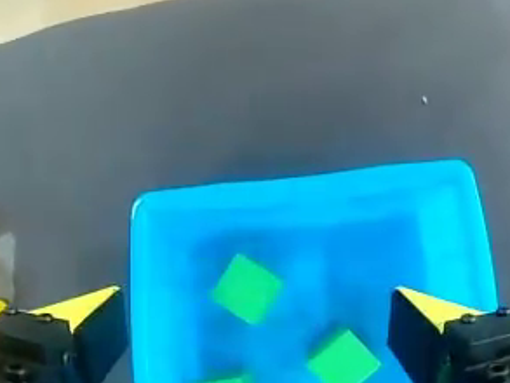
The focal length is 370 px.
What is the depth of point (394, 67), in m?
0.27
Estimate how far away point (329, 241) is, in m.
0.22
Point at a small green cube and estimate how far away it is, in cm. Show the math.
Position in the image: (246, 289)
Endpoints: (224, 275), (272, 306)
Size in the image = √((272 - 224)² + (306 - 275)²) = 57 px
True size ≈ 3.2 cm
Distance from the camera = focal length × true size / size in the image = 370 × 3.2 / 57 = 20.8 cm
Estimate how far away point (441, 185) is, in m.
0.17
